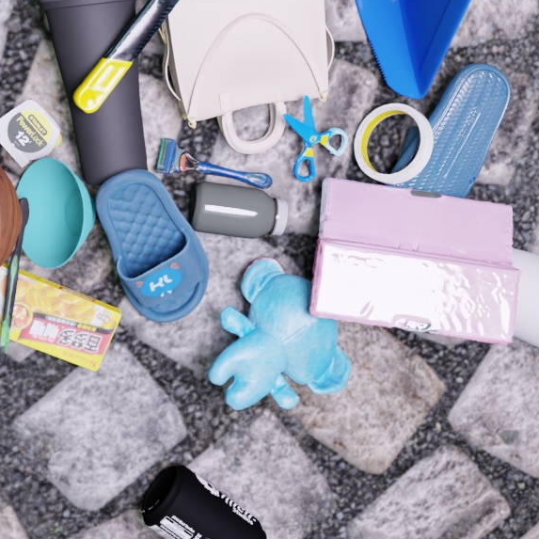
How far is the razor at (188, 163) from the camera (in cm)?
101.3
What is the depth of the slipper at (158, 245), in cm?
96.5
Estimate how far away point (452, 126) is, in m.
1.01
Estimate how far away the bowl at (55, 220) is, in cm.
96.0
